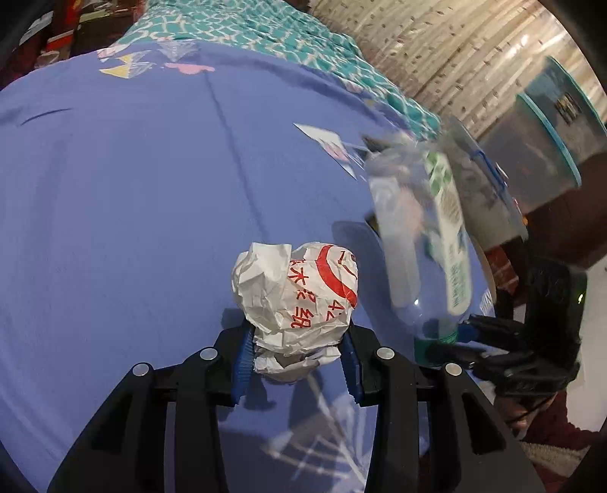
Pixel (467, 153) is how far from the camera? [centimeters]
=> That's 53.2 cm.
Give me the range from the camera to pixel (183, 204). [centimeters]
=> Approximately 14.5 cm.
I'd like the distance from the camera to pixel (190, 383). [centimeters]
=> It's about 6.1 cm away.
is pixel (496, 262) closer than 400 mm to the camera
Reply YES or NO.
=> NO
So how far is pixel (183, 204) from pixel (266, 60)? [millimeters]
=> Straight line: 412 mm.
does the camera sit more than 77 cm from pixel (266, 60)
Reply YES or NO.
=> NO
